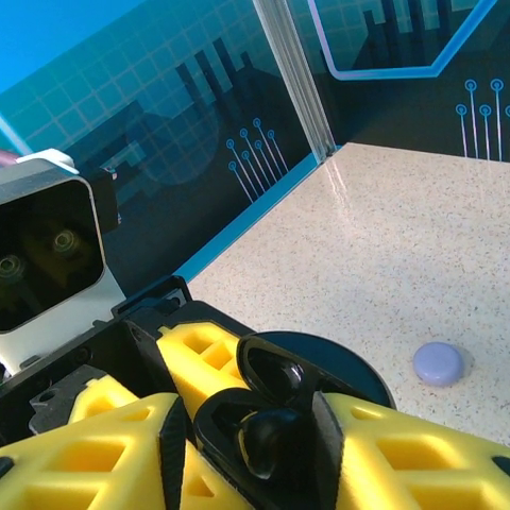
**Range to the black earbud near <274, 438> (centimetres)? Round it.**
8

